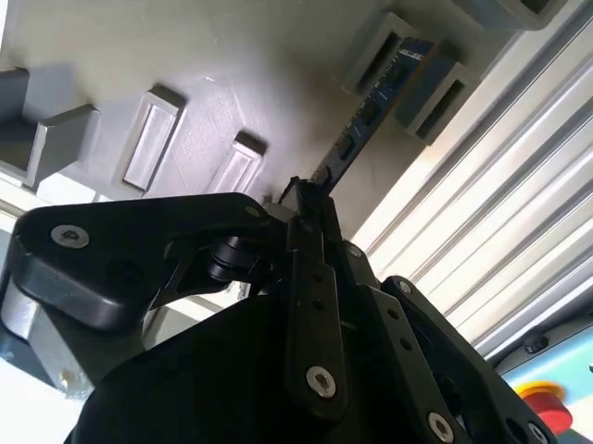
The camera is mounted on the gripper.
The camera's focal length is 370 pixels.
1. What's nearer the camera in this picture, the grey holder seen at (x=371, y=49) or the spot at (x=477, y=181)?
grey holder seen at (x=371, y=49)
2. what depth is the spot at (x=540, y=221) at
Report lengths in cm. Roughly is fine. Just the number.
22
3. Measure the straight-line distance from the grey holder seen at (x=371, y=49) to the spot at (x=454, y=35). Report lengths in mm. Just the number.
42
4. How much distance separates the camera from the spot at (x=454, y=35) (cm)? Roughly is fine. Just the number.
17
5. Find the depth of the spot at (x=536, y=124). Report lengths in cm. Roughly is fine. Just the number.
20
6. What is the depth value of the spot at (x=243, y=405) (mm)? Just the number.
62
